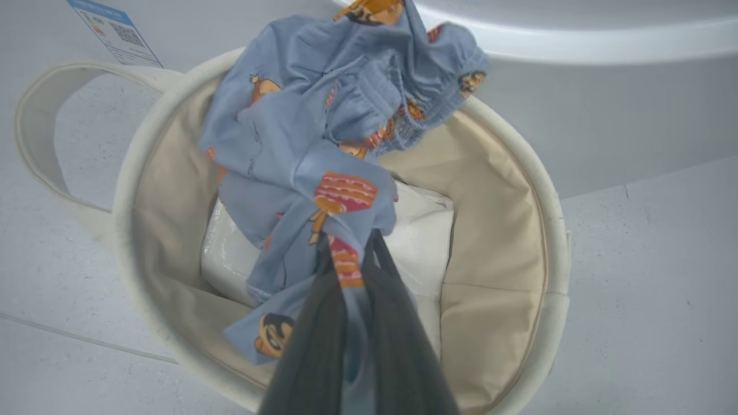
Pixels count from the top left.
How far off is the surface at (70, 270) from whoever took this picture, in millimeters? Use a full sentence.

The surface at (70, 270) lies at roughly 332 mm from the camera.

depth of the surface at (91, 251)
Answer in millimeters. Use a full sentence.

The depth at the surface at (91, 251) is 342 mm.

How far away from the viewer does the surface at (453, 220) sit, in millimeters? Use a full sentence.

The depth of the surface at (453, 220) is 286 mm.

